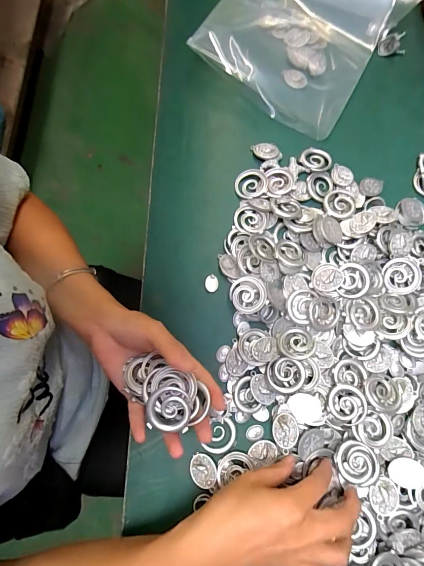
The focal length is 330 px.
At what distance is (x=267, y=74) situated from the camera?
1.407 feet

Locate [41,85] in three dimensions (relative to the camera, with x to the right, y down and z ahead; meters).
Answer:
(-0.634, -0.732, 1.242)

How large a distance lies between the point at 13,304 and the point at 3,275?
24 millimetres

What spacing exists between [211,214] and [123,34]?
4.672 ft

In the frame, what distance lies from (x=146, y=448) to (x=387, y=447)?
24.3cm

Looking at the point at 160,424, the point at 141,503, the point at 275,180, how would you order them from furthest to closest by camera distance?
the point at 275,180
the point at 141,503
the point at 160,424

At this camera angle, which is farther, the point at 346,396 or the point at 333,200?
the point at 333,200

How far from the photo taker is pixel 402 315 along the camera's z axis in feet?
1.17

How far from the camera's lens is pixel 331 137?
16.60 inches

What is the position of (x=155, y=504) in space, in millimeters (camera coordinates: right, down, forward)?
(-55, 217, 328)

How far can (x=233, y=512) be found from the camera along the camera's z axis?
263 mm

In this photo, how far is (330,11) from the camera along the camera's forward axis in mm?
482

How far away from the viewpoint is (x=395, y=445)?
334 mm

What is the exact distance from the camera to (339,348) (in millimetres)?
366

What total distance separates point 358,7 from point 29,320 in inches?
22.70

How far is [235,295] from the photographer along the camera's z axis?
0.36 meters

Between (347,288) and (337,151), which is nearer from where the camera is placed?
(347,288)

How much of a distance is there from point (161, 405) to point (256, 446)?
0.411 ft

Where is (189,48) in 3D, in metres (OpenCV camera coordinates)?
(-0.029, -0.309, 0.440)

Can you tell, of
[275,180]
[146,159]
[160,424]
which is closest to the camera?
[160,424]

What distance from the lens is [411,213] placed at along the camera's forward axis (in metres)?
0.40

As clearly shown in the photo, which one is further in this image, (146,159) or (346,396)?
(146,159)

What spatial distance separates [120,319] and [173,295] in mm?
77
